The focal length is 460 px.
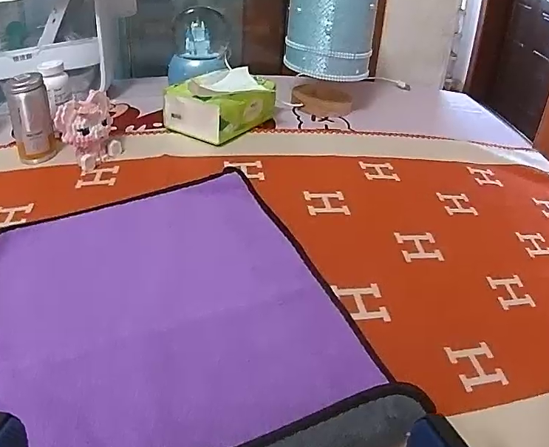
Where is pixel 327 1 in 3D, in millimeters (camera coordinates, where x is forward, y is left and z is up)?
(599, -84, 320)

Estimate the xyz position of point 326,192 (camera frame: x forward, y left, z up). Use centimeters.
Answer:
(52.3, -6.1, 3.6)

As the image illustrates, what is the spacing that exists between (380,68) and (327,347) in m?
0.71

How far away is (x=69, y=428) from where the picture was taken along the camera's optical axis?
25.6 cm

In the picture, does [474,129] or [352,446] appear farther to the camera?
[474,129]

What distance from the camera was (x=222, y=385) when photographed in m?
0.30

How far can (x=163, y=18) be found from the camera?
79.8cm

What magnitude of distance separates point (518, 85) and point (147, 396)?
339.1 centimetres

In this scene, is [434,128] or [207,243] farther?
[434,128]

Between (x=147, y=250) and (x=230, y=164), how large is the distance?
0.617 ft

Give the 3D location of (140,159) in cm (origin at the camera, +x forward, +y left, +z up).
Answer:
(54.9, 16.4, 8.3)

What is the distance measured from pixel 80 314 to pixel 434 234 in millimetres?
367

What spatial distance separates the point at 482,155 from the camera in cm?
67.1

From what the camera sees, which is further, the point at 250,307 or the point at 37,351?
the point at 250,307

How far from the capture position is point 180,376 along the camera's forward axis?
0.30m

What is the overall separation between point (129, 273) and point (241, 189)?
164 mm

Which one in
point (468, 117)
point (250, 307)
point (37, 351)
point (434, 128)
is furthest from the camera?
point (468, 117)

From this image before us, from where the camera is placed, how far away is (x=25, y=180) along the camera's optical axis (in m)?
0.50

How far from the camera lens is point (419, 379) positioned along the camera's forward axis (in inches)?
12.91

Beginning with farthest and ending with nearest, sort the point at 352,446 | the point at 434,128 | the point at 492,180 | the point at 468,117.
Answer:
the point at 468,117, the point at 434,128, the point at 492,180, the point at 352,446

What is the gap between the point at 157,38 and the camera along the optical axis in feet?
2.68

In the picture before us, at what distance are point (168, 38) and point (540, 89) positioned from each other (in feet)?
9.10

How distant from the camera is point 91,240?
1.336 ft
